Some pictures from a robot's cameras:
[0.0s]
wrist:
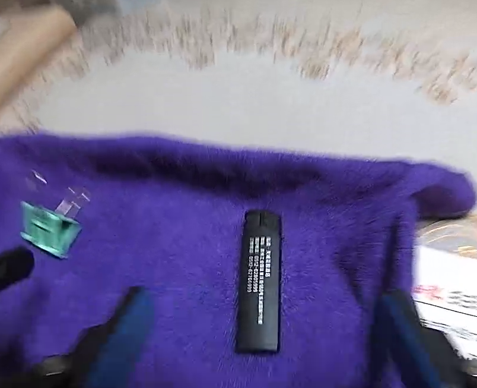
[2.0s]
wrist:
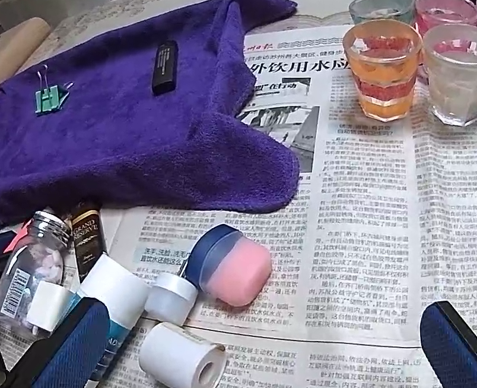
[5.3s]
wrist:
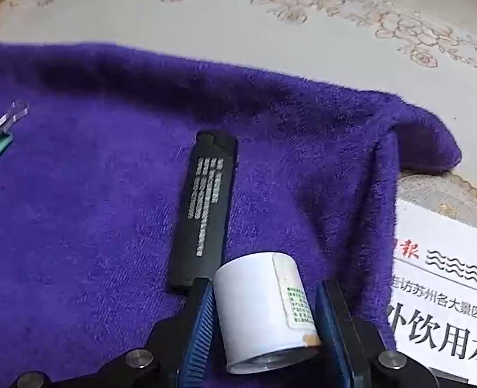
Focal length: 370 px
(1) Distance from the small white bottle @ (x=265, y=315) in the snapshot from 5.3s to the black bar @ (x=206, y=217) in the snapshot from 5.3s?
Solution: The distance is about 5.7 centimeters.
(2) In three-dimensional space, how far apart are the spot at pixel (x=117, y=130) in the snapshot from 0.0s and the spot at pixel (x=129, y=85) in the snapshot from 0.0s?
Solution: They're about 6.4 centimeters apart.
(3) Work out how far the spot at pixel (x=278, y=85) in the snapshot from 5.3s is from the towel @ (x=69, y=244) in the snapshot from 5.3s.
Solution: Approximately 12.0 centimeters.
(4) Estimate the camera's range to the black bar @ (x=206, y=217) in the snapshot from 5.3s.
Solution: Maybe 14.6 centimeters.
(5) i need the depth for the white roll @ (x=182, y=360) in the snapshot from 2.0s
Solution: Roughly 14.3 centimeters from the viewpoint.
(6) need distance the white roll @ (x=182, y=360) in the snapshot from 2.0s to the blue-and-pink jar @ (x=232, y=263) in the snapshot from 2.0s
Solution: About 5.2 centimeters, straight-line.
